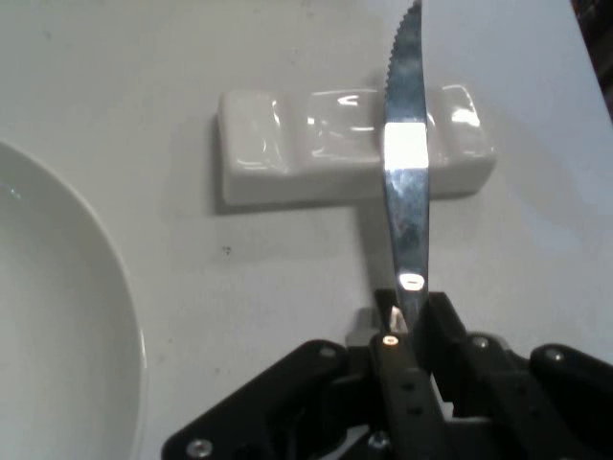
**Question:** Distance from camera: which is greater, the surface at (301, 224) or the surface at (50, 326)? Use a full sentence.
**Answer:** Of the surface at (301, 224) and the surface at (50, 326), the one sitting further away is the surface at (301, 224).

**Question:** Give the 3D distance separating the steel knife seen at (405, 183) and the white plate seen at (57, 316). In cm, please. Use a full sentence.
**Answer:** The distance from the steel knife seen at (405, 183) to the white plate seen at (57, 316) is 11.7 cm.

**Question:** Estimate how far from the lens the steel knife seen at (405, 183) is. In cm, please. Use a full sentence.
**Answer:** The camera is separated from the steel knife seen at (405, 183) by 19.0 cm.

**Question:** Where along the depth axis is the surface at (60, 195), counting from the camera (cm)? Use a full sentence.
**Answer:** The depth at the surface at (60, 195) is 18.0 cm.

